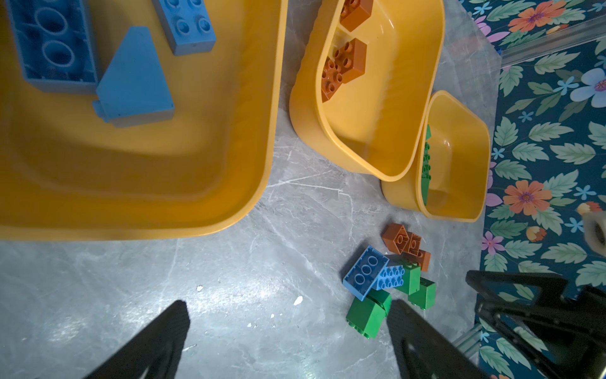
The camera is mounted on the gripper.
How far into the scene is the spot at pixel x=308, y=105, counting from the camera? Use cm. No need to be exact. 18 centimetres.
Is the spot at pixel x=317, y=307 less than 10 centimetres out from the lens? No.
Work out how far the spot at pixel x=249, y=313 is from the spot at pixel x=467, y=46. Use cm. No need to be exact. 64 centimetres.
